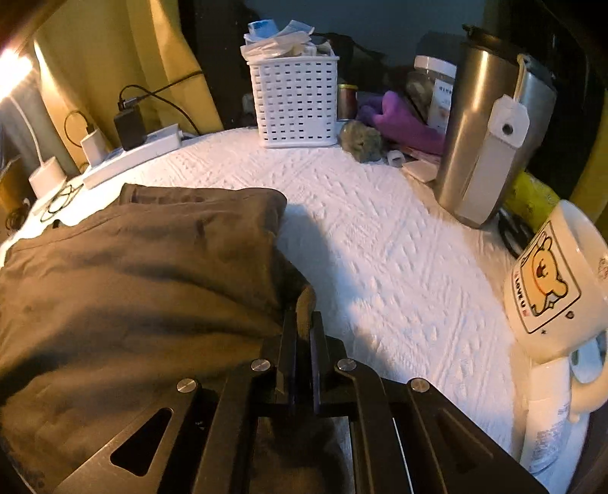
measured depth of the white textured cover at x=380, y=243: 16.4 centimeters
measured depth of the point at x=453, y=124: 13.5 centimeters
measured depth of the point at x=337, y=142: 26.3 centimeters
